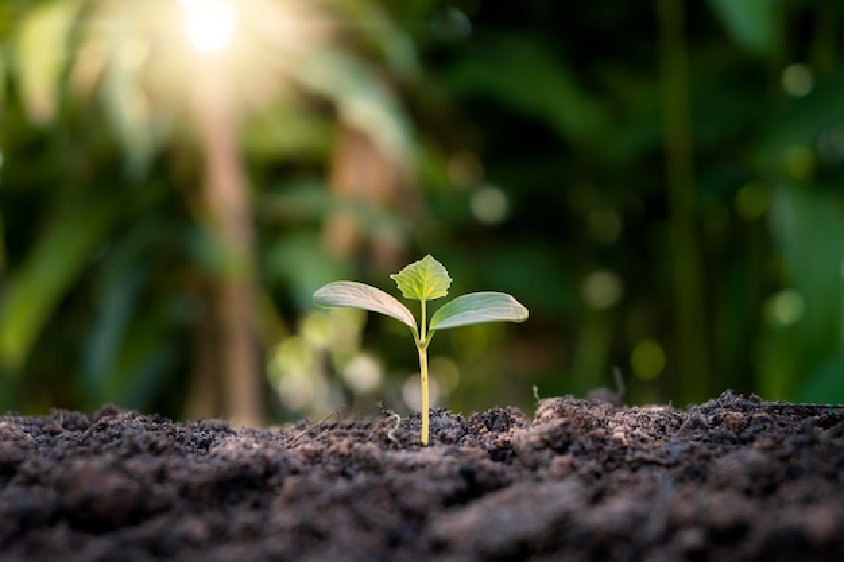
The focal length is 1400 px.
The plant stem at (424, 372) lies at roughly 551 millimeters from the camera.
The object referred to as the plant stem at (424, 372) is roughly 56 millimeters long.
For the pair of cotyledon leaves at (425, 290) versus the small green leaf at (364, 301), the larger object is the pair of cotyledon leaves.
